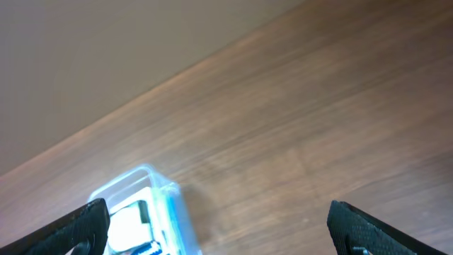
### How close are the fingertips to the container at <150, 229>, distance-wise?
About 281 mm from the container at <150, 229>.

